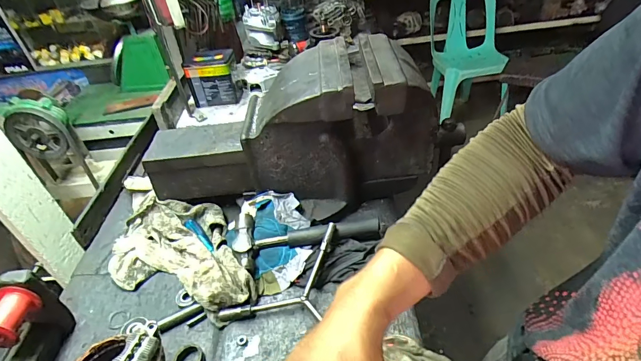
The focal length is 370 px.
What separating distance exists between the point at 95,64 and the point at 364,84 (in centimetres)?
112.4

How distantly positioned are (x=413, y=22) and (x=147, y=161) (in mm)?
2386

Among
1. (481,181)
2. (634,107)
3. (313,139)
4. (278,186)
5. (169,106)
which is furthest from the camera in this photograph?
(169,106)

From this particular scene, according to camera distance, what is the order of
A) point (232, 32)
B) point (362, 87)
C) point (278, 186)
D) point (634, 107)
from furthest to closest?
1. point (232, 32)
2. point (362, 87)
3. point (278, 186)
4. point (634, 107)

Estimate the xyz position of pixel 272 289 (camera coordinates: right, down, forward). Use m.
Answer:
(-0.077, 0.176, 0.597)

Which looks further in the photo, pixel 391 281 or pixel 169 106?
pixel 169 106

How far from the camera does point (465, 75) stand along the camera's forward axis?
225.3 centimetres

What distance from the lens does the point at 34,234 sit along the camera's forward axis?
2.419ft

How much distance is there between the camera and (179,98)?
1009mm

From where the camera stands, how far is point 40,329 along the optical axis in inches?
21.10

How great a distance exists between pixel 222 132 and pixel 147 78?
0.794 m

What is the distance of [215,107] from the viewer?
102.8 cm

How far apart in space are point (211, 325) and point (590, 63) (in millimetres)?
550

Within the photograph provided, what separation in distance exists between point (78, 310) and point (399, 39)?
2.490m

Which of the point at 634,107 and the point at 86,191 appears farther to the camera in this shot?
the point at 86,191

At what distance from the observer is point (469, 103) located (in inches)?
103.26

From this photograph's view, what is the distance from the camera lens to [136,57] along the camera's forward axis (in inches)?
50.02

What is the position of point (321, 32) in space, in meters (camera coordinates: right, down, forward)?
(0.002, -0.463, 1.158)

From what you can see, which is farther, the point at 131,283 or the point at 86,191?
the point at 86,191

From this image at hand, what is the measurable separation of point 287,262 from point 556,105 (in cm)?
44.7

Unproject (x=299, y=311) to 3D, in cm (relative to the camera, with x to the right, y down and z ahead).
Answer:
(-3.3, 19.9, 56.3)

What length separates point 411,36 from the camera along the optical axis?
263.3 cm

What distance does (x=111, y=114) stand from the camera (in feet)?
4.067
